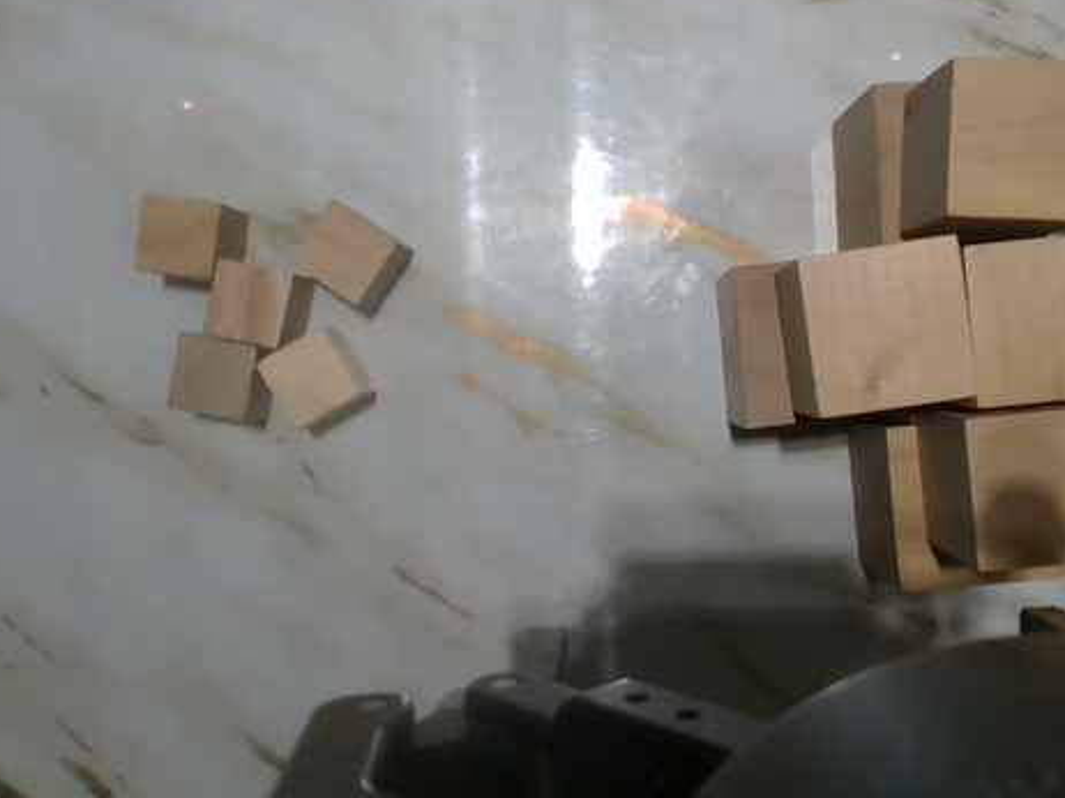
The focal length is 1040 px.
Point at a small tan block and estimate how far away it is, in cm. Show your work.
Position in the image: (351, 254)
Edge pixels: (313, 231), (392, 284)
Size in the image = √((392 - 313)² + (284 - 231)²) = 95 px
Actual size ≈ 3.5 cm
Depth = focal length × actual size / size in the image = 1040 × 3.5 / 95 = 38.3 cm
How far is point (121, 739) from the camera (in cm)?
43.1
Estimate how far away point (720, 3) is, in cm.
42.3
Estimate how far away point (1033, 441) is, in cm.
32.1
